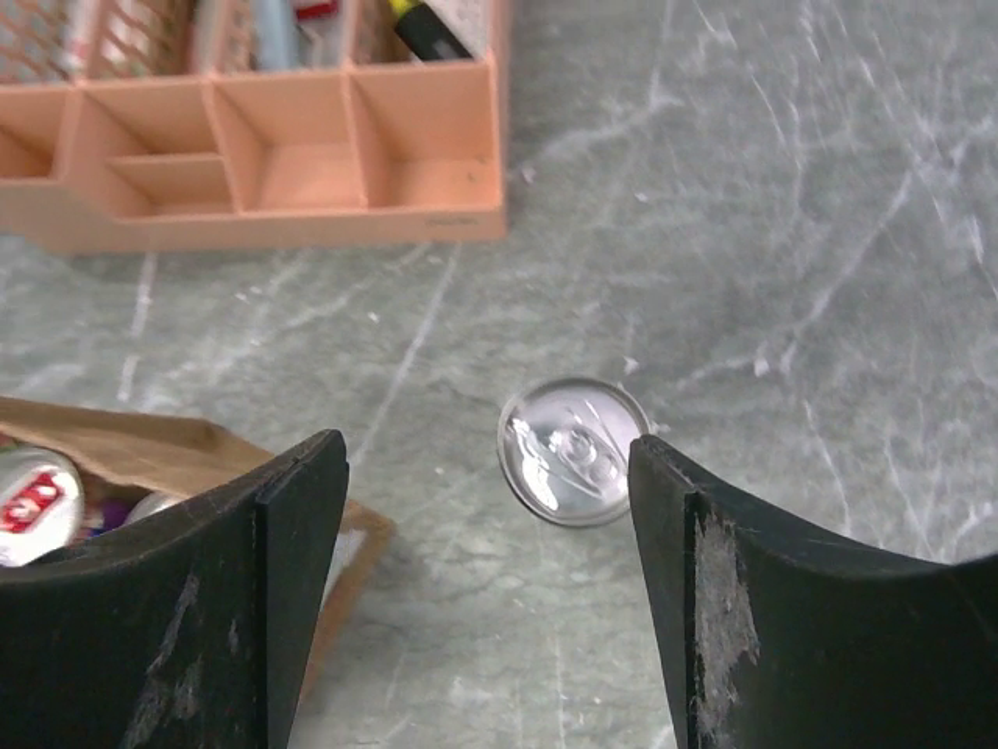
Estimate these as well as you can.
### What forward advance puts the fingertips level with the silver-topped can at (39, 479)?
37 millimeters

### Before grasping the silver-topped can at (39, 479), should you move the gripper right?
No

